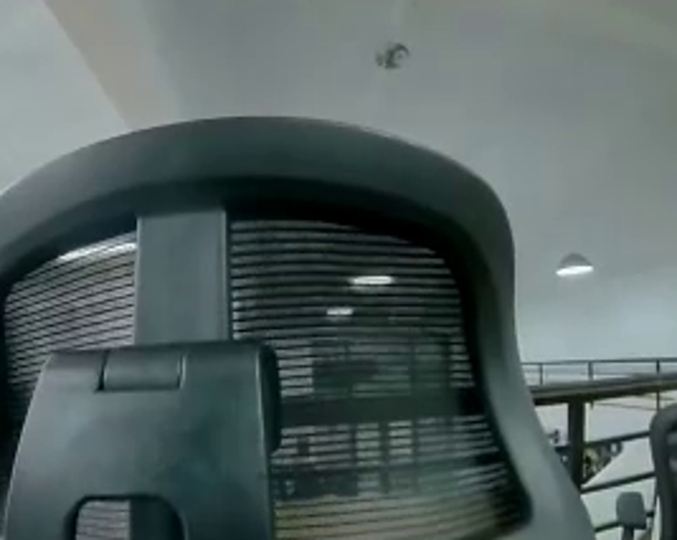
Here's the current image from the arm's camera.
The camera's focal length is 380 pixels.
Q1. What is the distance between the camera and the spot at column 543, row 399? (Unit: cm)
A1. 128.4 centimetres

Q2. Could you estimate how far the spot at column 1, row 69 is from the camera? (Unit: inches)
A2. 88.2 inches

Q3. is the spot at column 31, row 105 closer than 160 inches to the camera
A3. Yes

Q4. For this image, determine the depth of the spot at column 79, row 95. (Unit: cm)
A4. 278.5 centimetres

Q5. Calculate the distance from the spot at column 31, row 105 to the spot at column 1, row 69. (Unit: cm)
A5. 45.6 centimetres

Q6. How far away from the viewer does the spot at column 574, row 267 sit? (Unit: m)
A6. 5.312 metres

